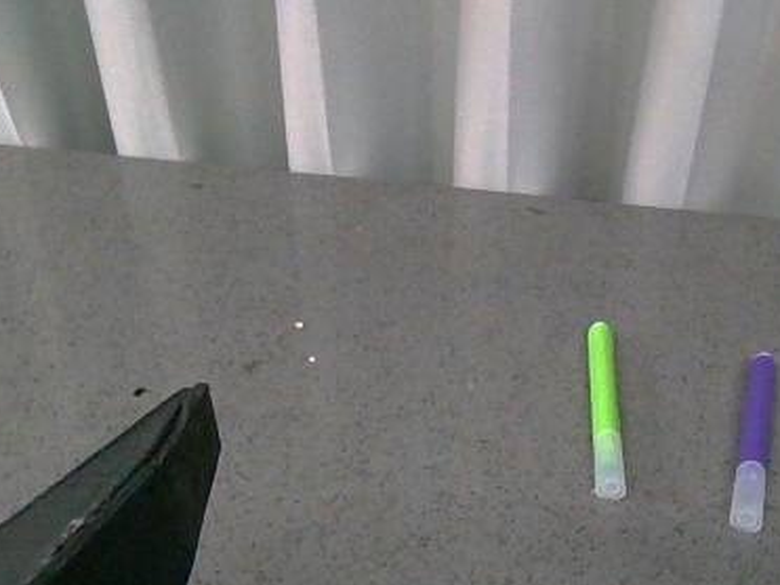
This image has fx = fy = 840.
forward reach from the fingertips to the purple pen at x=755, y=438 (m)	0.265
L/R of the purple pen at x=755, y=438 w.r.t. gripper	right
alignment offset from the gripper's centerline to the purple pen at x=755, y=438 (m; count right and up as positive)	0.148, -0.250
